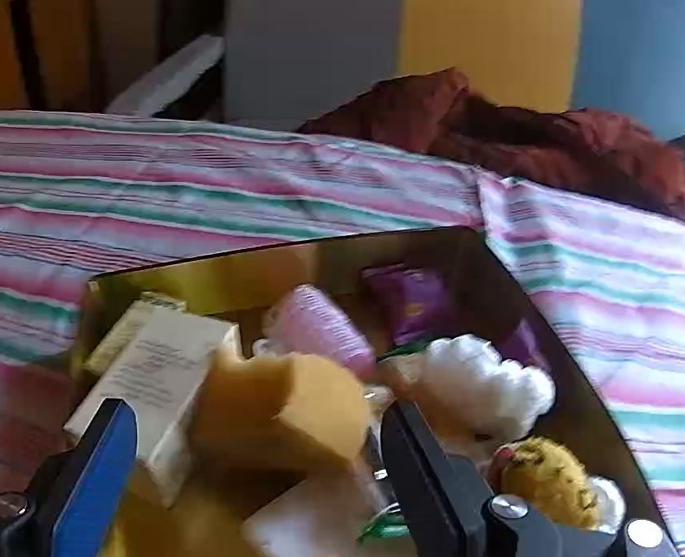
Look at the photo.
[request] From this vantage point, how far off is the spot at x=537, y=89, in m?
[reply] 0.922 m or so.
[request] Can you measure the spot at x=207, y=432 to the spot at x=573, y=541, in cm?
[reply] 18.0 cm
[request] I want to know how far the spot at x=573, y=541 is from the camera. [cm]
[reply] Estimated at 7.8 cm.
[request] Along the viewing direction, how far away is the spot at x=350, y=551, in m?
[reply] It's roughly 0.198 m from the lens.
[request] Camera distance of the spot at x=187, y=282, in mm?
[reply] The spot at x=187, y=282 sits about 316 mm away.
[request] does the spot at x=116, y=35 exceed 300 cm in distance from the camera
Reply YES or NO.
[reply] NO
